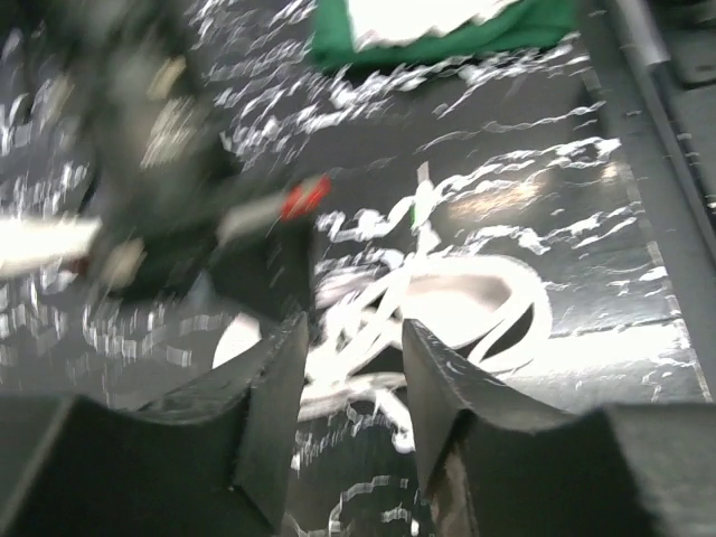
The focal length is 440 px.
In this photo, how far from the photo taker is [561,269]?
12.45 inches

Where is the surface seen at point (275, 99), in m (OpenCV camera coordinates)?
(-0.085, -0.177, 0.442)

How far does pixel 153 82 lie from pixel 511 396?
0.152 metres

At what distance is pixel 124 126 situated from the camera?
0.501 ft

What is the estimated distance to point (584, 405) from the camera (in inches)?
11.29

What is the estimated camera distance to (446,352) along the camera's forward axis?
0.113 m

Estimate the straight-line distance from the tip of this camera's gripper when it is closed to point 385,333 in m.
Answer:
0.110

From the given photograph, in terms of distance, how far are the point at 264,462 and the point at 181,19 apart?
155 mm

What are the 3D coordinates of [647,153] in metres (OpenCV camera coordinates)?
(0.218, -0.090, 0.327)

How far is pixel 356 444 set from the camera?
321 millimetres

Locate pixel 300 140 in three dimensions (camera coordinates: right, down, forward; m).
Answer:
(-0.057, -0.127, 0.417)

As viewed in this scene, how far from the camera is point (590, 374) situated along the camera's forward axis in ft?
0.956

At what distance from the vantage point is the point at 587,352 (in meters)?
0.295

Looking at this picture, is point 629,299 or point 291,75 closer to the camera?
point 629,299

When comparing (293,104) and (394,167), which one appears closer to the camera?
(394,167)

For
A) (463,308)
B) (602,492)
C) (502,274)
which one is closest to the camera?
(602,492)

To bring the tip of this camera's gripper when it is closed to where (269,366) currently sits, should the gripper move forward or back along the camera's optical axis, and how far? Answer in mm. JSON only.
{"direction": "back", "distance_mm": 53}

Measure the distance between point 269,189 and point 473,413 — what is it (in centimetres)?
13.1

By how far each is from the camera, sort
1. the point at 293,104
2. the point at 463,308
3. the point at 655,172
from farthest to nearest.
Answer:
1. the point at 293,104
2. the point at 655,172
3. the point at 463,308

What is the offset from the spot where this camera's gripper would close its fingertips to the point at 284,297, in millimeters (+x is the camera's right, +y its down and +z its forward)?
(-36, -7, 69)

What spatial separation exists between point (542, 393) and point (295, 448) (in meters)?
0.185

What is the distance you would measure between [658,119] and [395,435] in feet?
1.027

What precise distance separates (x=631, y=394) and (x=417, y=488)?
0.818 ft

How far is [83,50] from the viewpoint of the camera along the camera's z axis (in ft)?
0.480

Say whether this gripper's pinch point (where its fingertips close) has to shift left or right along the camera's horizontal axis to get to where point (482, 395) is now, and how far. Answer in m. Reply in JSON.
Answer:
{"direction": "right", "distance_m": 0.026}

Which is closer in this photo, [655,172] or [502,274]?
[502,274]

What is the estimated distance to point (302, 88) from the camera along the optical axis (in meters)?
0.436
